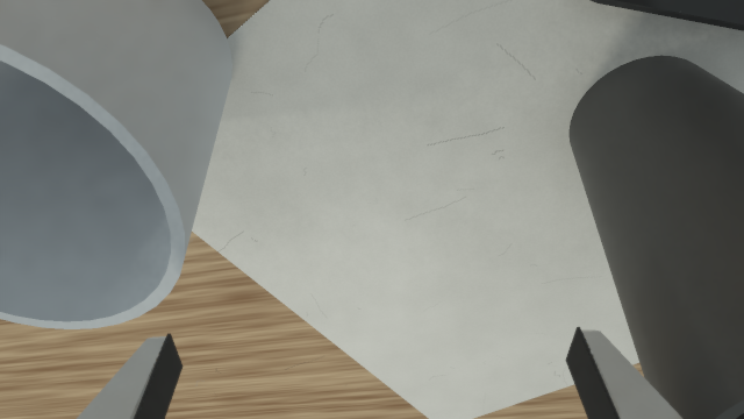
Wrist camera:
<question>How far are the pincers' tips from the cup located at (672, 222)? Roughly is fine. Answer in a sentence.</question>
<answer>From the fingertips, the distance to the cup located at (672, 222) comes to 69 mm.</answer>
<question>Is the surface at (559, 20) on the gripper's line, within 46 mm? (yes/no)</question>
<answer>No.</answer>
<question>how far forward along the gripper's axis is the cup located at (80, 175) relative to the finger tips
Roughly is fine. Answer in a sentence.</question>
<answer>Only counting the approach direction, the cup located at (80, 175) is forward of the fingertip plane by 66 mm.</answer>
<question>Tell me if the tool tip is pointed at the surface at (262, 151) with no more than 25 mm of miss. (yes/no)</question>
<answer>No.</answer>
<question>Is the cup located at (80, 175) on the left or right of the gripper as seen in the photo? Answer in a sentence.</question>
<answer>The lateral correction needed for the cup located at (80, 175) is to the left.</answer>
